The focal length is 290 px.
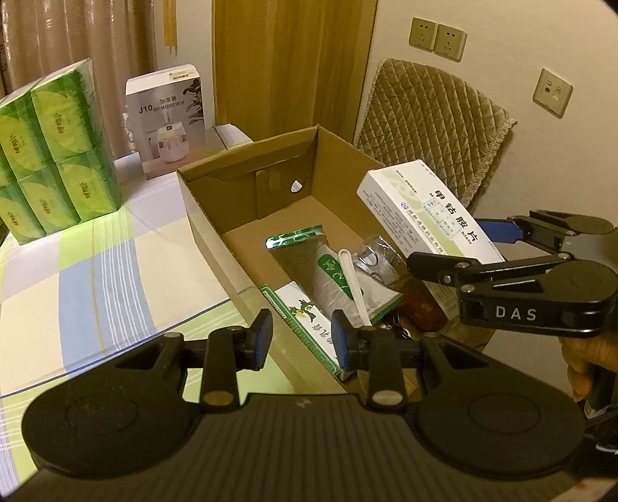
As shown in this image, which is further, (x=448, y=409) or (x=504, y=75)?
(x=504, y=75)

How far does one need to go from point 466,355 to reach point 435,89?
2.379 feet

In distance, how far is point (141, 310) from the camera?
0.314 meters

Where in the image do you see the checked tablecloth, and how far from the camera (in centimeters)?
[97,270], 34.1 centimeters

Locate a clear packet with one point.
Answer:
(377, 258)

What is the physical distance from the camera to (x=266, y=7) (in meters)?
0.483

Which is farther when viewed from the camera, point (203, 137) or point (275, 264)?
point (203, 137)

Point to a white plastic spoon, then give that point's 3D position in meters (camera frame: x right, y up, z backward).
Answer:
(353,282), at (0.049, -0.035, -0.277)

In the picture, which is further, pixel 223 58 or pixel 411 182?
pixel 223 58

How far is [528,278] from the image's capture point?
0.105 metres

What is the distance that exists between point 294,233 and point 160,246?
19.8 centimetres

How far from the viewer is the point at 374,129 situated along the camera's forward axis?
79.0 centimetres

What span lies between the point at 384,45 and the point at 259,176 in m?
0.669

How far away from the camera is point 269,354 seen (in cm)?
29.4

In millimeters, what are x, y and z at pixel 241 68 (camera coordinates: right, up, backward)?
(-144, 414, -571)

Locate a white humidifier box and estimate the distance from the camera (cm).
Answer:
[166, 119], 42.3 cm

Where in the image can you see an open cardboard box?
(216, 216)

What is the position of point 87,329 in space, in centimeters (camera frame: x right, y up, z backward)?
(-27.7, -10.6, -28.2)

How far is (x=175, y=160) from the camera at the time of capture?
49.0 cm

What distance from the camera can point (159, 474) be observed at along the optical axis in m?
0.034

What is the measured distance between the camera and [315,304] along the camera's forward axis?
0.287 m

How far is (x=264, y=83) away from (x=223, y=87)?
4.36 inches

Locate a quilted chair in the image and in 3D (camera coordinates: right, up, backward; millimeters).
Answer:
(433, 123), at (330, 313, -635)
